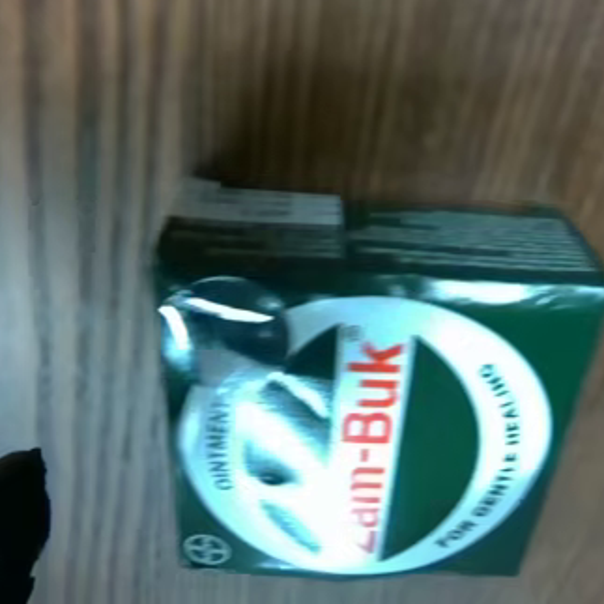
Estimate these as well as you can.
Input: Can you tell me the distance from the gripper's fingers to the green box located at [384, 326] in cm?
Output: 3.0 centimeters
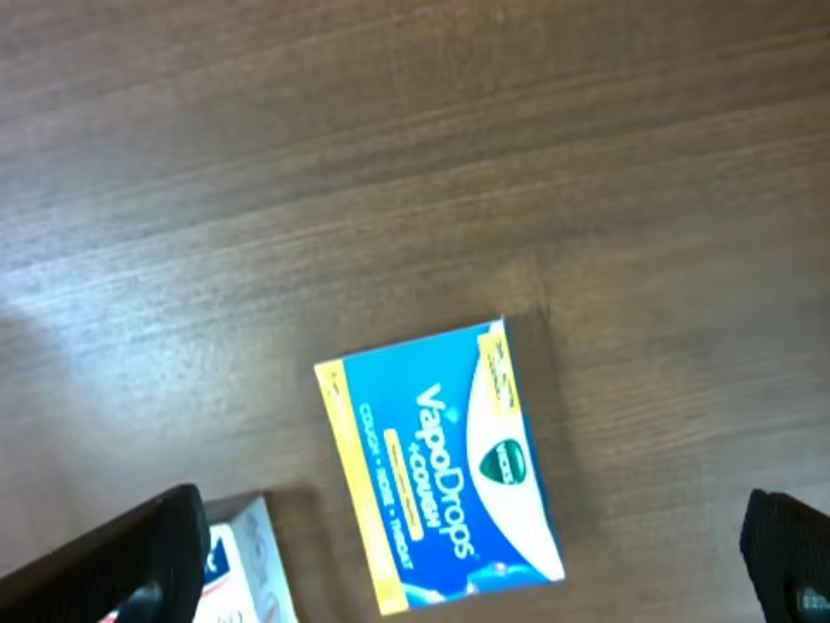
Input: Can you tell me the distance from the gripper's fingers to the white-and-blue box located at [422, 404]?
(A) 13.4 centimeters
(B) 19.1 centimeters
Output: (A)
